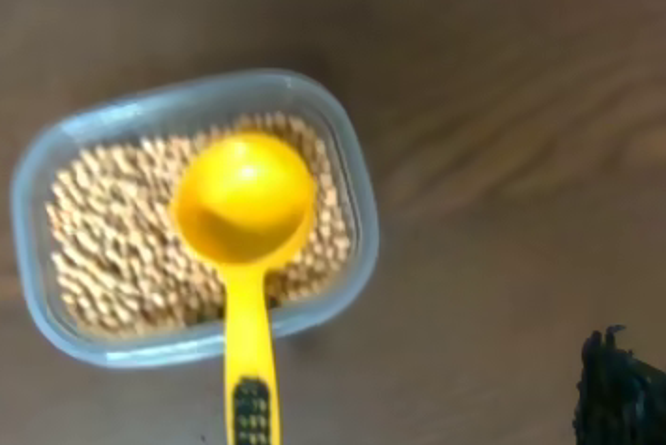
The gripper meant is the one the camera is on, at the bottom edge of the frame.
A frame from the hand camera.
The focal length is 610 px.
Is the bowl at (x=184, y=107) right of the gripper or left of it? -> left
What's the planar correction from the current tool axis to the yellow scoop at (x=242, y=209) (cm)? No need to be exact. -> 1 to the left, 5 down
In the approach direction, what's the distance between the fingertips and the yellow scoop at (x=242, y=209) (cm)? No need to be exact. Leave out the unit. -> 19
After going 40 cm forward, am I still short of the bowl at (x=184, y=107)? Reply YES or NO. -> NO.
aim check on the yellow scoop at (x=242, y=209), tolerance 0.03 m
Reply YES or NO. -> NO.
